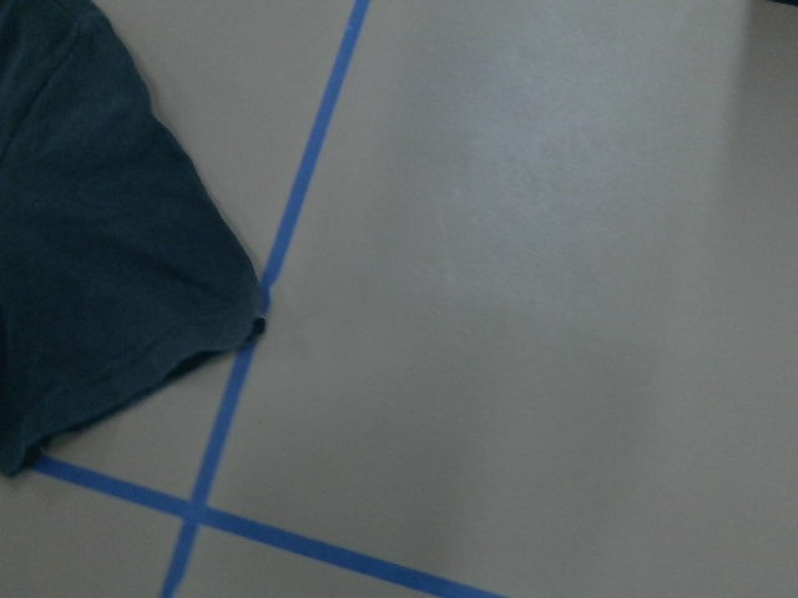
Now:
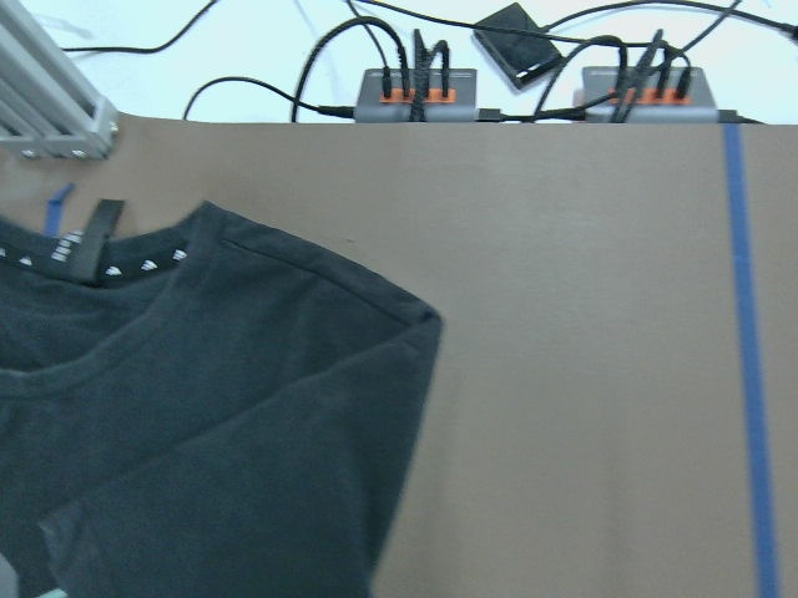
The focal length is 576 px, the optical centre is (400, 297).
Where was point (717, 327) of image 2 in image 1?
[352, 88]
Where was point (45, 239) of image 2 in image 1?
out of view
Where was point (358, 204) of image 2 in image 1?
out of view
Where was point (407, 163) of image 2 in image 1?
out of view
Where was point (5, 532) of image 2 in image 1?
out of view
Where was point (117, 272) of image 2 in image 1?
out of view
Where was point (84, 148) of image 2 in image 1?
out of view
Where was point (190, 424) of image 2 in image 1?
out of view
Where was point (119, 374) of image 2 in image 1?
out of view
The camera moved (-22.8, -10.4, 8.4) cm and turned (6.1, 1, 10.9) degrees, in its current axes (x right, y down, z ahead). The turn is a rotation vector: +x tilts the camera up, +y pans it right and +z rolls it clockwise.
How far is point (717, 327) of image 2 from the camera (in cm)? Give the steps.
Same point in image 1: (352, 88)
Lens distortion: small
Corrected for the turn = (352, 88) rotated by (-6.1, -1, -10.9) degrees = (312, 168)
Shift in x = 312 − 717 = -405 px
Pixels from centre = 312 − 400 = -88 px
Depth = (focal length × move right − pixels from centre × move ahead) ÷ shift = (576 × (-22.8) − (-88) × 8.4) ÷ (-405) = (-13132.8 − (-739.2)) ÷ (-405) = -12393.6 ÷ (-405) = 30.6 cm
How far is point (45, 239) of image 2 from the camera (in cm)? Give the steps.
Same point in image 1: out of view, so can't triangulate
Depth ≈ 34.7 cm
